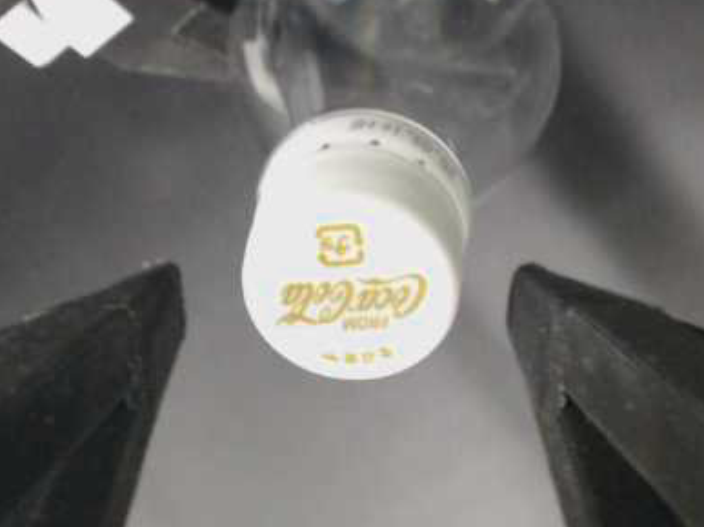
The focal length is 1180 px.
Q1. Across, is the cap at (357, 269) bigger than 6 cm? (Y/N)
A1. N.

